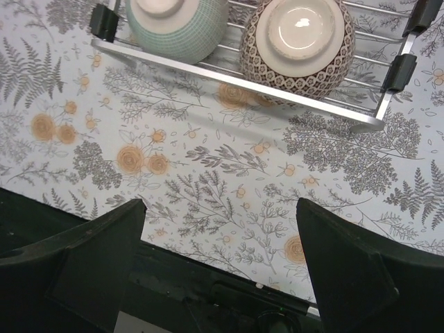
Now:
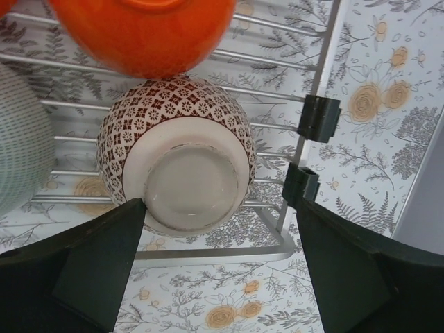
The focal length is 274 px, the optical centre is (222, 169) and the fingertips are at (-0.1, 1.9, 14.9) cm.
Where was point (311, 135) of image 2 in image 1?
[414, 23]
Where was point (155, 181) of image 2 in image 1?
[278, 16]
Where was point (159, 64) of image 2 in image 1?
out of view
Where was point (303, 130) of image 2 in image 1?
[407, 28]
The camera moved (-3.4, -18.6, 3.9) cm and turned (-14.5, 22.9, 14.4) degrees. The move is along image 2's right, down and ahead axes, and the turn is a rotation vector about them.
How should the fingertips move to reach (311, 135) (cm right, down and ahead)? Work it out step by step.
Match in image 1: (414, 23)
Lens distortion: small
With the camera's turn undone = (414, 23) rotated by (14.5, -22.9, -14.4) degrees = (253, -81)
Disparity in y = -81 - 135 = -216 px
Pixels from centre = -81 - 169 = -250 px
Depth = (focal length × move down - pixels from centre × move ahead) / disparity = (274 × (-18.6) - (-250) × 3.9) / (-216) = (-5096.4 - (-975)) / (-216) = -4121.4 / (-216) = 19.1 cm
Right of the camera = (x - centre x) × depth / focal length = (311 - 222) × 19.1 / 274 = 6.2 cm
Down from the camera = (y - centre y) × depth / focal length = (135 - 169) × 19.1 / 274 = -2.4 cm
Offset = (right, down, depth) - fingertips = (6.2, -2.4, 19.1) - (-0.1, 1.9, 14.9) = (6.3, -4.3, 4.2) cm
If I closed now, would that point be between the fingertips? no
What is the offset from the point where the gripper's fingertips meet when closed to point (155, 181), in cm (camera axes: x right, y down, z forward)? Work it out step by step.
Match in image 1: (278, 16)
Lens distortion: small
With the camera's turn undone = (278, 16) rotated by (14.5, -22.9, -14.4) degrees = (107, -96)
Disparity in y = -96 - 181 = -277 px
Pixels from centre = -96 - 169 = -265 px
Depth = (focal length × move down - pixels from centre × move ahead) / disparity = (274 × (-18.6) - (-265) × 3.9) / (-277) = (-5096.4 - (-1033.5)) / (-277) = -4062.9 / (-277) = 14.7 cm
Right of the camera = (x - centre x) × depth / focal length = (155 - 222) × 14.7 / 274 = -3.6 cm
Down from the camera = (y - centre y) × depth / focal length = (181 - 169) × 14.7 / 274 = 0.6 cm
Offset = (right, down, depth) - fingertips = (-3.6, 0.6, 14.7) - (-0.1, 1.9, 14.9) = (-3.5, -1.3, -0.2) cm
If I closed now, would that point be between the fingertips? maybe
